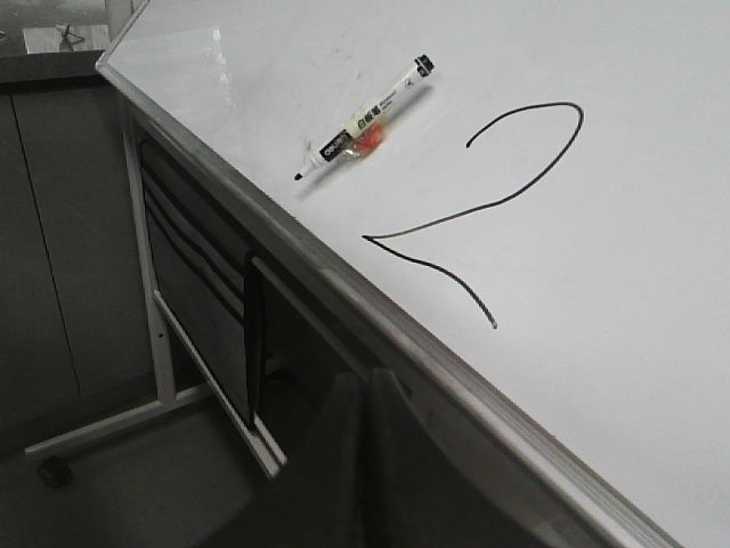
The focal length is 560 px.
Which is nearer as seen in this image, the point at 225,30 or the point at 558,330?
the point at 558,330

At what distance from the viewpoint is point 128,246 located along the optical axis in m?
1.13

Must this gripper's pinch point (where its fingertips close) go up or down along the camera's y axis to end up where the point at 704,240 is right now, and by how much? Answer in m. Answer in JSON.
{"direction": "up", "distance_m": 0.043}

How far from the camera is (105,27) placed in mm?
963

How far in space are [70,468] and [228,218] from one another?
36.20 inches

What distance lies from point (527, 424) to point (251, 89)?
445 mm

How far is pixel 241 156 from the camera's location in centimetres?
54.6

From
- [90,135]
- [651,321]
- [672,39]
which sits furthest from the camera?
[90,135]

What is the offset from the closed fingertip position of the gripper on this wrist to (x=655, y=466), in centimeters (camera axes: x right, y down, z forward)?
(12.6, 5.9, 13.3)

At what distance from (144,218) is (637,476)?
3.237 ft

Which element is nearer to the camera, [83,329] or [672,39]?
[672,39]

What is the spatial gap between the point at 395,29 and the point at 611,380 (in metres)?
0.35

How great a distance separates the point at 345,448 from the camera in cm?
8.3

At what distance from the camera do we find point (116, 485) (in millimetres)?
1224

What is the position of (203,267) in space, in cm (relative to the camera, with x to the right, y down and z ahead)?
(-23.2, 0.8, 78.2)

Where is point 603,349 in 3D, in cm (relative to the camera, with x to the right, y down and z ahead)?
(11.8, 4.4, 28.2)

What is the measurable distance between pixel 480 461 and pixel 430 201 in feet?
0.56

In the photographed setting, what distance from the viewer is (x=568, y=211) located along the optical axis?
0.33 m

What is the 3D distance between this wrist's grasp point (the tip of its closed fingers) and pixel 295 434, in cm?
62.4

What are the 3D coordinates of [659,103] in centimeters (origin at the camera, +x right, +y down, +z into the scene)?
(16.5, -9.0, 32.0)

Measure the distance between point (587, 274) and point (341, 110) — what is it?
0.27 metres

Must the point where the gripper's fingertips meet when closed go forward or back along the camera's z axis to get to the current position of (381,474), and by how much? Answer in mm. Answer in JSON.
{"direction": "back", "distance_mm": 40}

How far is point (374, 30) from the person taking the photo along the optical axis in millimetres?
502

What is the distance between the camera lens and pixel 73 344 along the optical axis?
1.19m

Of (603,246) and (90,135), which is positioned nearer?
(603,246)

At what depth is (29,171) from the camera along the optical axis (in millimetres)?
971

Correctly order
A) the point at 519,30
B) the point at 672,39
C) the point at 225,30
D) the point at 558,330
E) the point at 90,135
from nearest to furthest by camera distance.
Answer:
the point at 558,330 → the point at 672,39 → the point at 519,30 → the point at 225,30 → the point at 90,135
